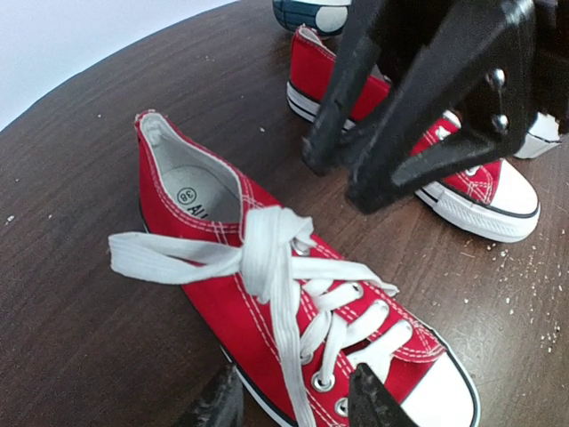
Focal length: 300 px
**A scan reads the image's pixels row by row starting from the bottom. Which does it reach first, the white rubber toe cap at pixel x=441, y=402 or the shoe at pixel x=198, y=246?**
The white rubber toe cap

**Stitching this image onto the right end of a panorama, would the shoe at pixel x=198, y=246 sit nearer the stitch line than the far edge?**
Yes

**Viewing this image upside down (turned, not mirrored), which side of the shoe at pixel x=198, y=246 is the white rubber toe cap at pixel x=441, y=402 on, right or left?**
Left

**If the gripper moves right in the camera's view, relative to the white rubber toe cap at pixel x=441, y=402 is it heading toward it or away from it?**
Toward it

